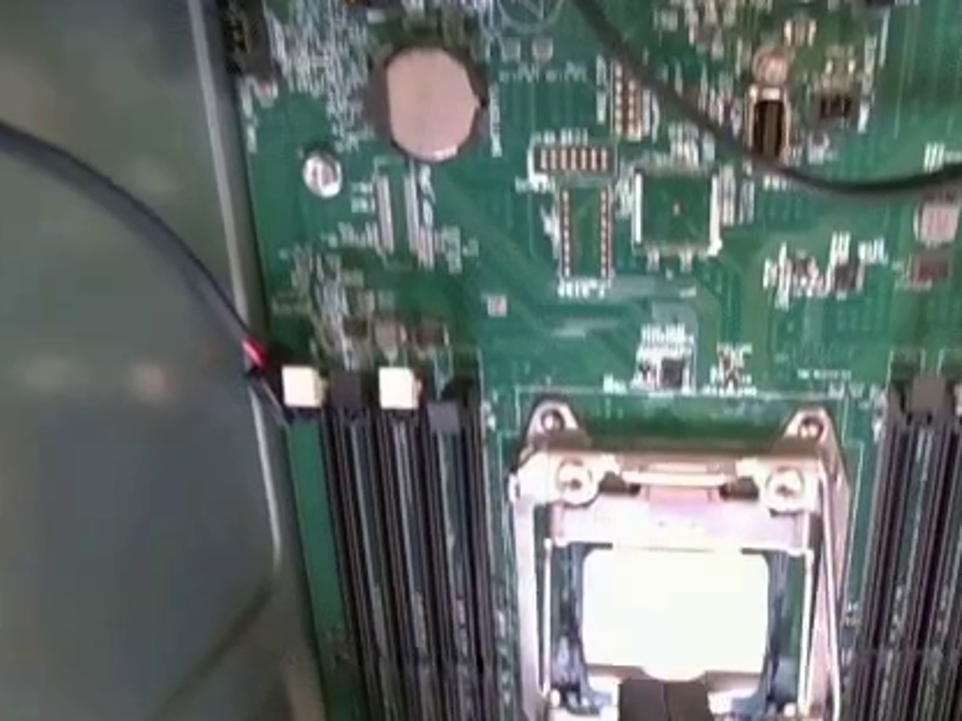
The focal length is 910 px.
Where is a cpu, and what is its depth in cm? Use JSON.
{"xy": [667, 604], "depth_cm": 21.1}
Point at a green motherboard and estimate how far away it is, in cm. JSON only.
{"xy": [780, 283], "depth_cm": 18.7}
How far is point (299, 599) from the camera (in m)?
0.229
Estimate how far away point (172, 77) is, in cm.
16.5
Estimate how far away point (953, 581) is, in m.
0.206
